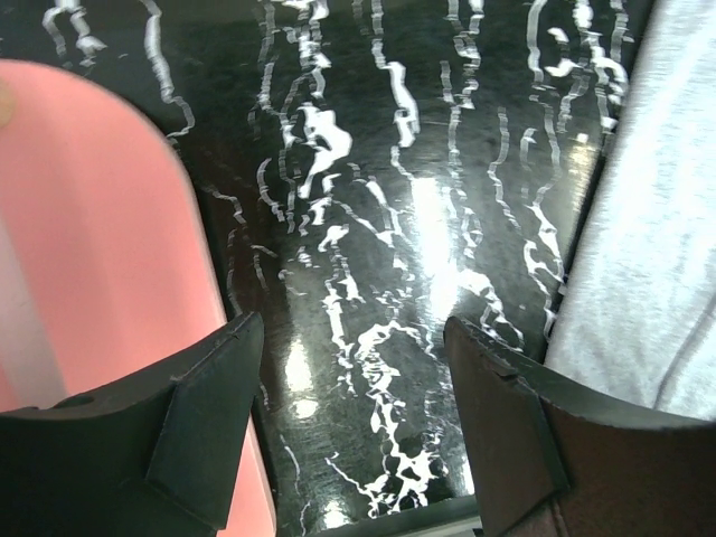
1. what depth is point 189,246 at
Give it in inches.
Close to 10.1 in.
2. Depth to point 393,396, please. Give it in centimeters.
It's roughly 32.2 cm from the lens.
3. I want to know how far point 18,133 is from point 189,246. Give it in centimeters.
roughly 10.5 cm
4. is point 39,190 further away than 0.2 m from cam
yes
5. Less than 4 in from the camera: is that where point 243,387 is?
no
